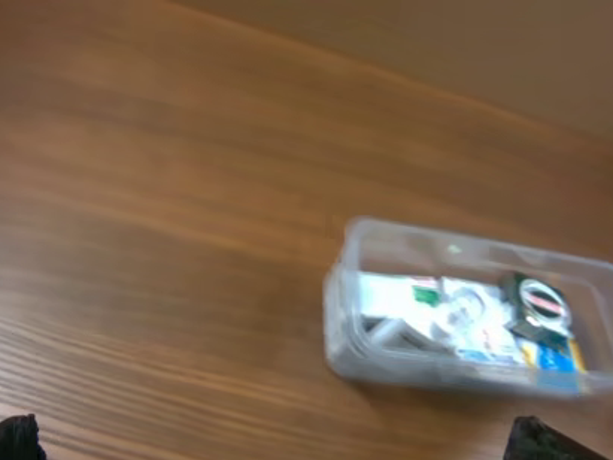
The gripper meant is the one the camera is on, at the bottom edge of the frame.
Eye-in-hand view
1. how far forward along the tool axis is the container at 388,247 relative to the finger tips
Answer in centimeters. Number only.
37.0
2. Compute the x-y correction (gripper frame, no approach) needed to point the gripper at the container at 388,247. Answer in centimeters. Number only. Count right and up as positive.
11.0, -11.8
